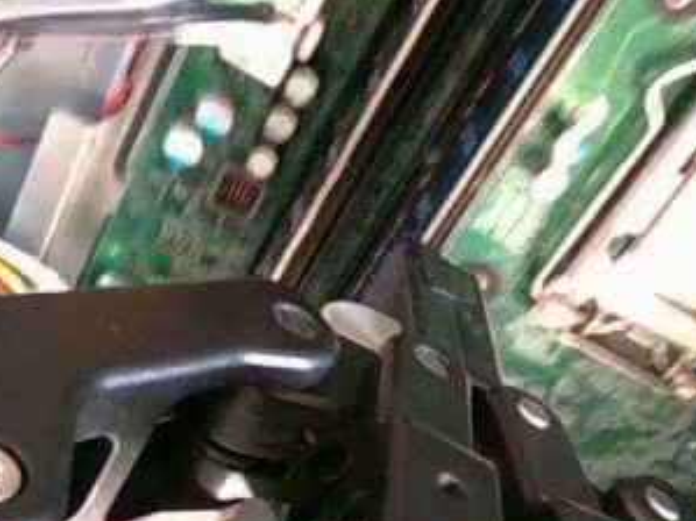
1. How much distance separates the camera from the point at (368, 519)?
8.8 cm
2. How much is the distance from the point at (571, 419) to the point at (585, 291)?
3.8 cm
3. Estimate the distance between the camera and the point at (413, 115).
19.3 cm
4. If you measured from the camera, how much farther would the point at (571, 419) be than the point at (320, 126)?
3.8 cm
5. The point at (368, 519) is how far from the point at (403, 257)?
7.7 cm
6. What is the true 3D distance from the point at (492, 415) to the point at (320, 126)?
8.5 cm
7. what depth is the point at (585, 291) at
21.1 cm
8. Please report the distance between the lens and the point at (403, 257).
16.0 cm
